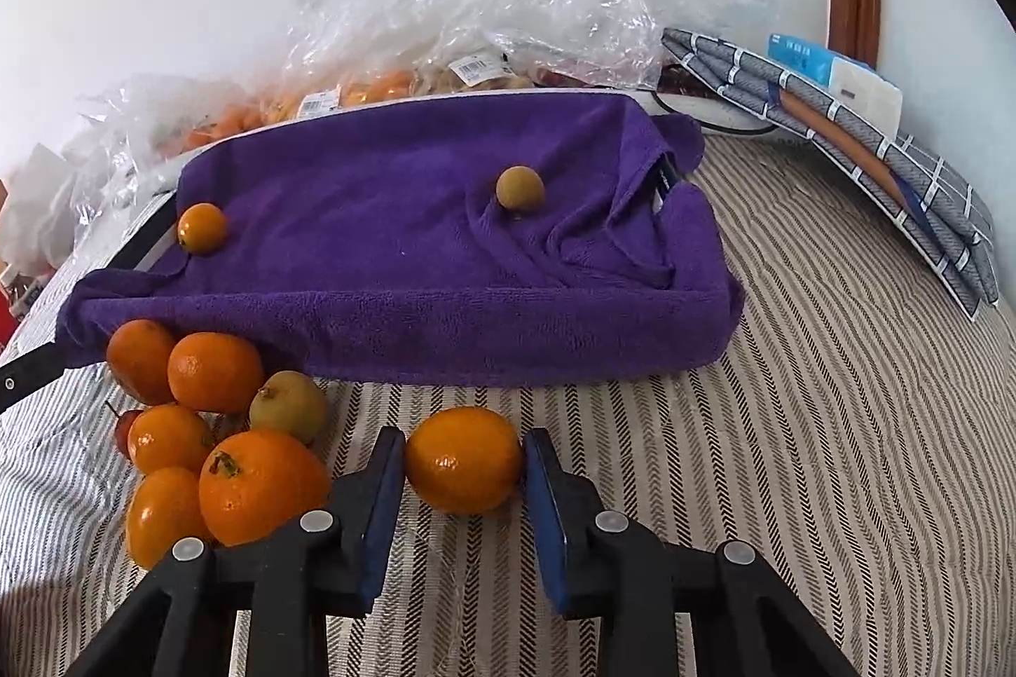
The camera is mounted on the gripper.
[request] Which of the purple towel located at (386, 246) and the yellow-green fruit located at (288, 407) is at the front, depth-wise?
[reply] The yellow-green fruit
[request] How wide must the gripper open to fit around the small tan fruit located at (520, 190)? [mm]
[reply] 24mm
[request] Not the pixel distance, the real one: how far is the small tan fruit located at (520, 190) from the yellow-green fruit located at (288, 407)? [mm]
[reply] 143mm
